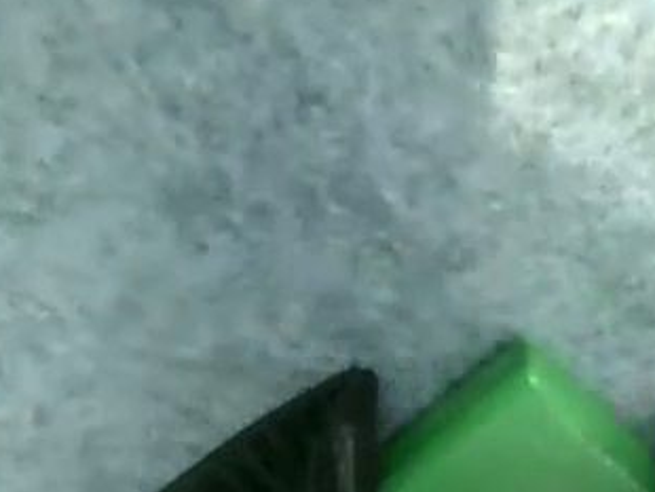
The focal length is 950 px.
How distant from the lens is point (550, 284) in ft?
0.344

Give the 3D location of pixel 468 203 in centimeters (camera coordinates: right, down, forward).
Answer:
(1.5, -0.5, 10.2)

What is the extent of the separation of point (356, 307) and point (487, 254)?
1.7 cm

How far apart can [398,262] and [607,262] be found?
0.076 ft

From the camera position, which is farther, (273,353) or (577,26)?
(273,353)

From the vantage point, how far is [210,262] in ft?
0.363

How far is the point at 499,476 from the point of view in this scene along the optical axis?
104 mm

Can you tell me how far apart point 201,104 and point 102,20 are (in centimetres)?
1.3

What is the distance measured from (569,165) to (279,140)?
1.22 inches

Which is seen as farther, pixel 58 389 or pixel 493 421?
pixel 58 389

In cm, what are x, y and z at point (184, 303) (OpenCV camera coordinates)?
(-1.6, 0.7, 11.4)

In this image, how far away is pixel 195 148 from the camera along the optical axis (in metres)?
0.104

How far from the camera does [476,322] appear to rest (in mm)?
108

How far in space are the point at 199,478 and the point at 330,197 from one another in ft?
0.106

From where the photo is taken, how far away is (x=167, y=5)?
0.321 feet

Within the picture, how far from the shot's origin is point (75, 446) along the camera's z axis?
126mm

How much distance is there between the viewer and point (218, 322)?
0.374 ft

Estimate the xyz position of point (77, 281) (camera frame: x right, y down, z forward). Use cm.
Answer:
(-2.9, 0.4, 11.4)

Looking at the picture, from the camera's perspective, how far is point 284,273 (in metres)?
0.110
